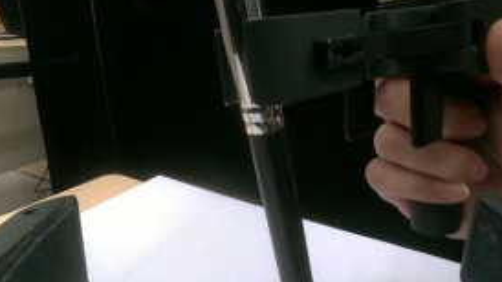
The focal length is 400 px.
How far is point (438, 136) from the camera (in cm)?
15.1
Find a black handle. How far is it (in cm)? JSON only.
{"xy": [268, 145], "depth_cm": 12.4}
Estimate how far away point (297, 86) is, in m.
0.111
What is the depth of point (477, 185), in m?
0.194
